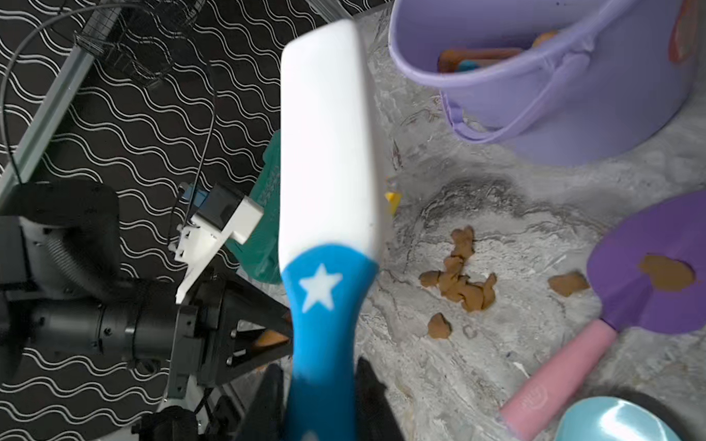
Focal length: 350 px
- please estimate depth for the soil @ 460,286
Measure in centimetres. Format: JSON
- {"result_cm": 37}
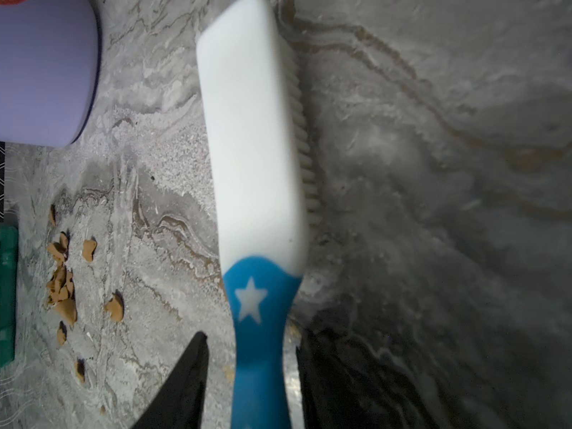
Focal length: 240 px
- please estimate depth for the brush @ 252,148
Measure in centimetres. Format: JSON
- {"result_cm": 8}
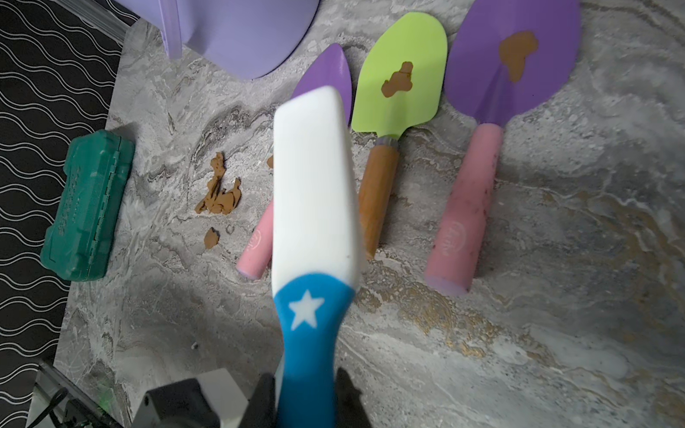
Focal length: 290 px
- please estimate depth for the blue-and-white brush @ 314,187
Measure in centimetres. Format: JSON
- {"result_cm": 11}
